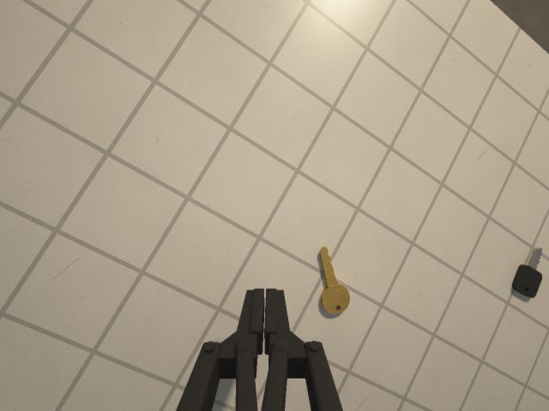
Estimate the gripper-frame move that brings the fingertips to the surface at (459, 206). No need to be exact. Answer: 17 centimeters right, then 3 centimeters up, then 8 centimeters forward
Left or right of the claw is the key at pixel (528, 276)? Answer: right
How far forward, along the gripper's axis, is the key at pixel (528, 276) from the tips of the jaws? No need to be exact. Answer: 7 centimeters
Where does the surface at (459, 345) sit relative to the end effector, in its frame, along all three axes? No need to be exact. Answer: 17 centimeters right, then 9 centimeters down, then 4 centimeters forward
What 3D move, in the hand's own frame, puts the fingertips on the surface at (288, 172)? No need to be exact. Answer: 2 centimeters right, then 6 centimeters up, then 6 centimeters forward
